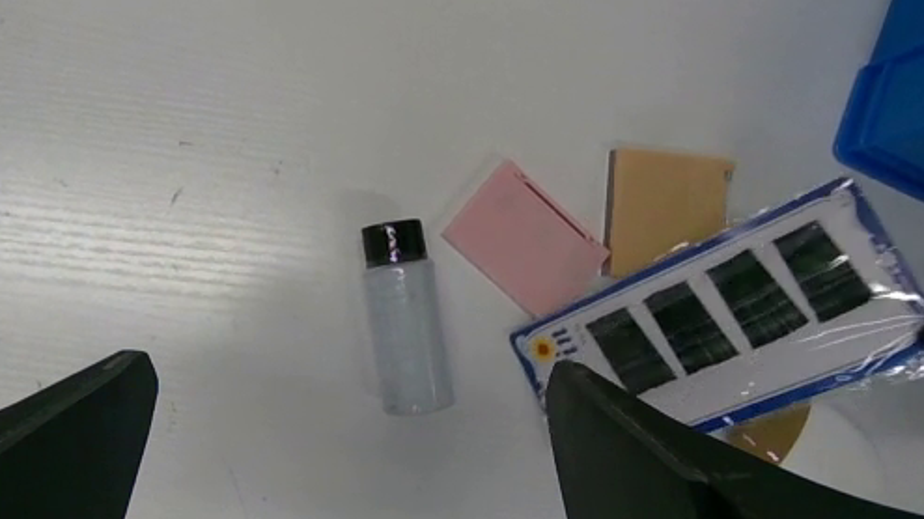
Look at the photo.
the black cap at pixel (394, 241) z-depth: 338 mm
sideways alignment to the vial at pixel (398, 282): 16 mm right
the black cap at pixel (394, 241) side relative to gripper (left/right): right
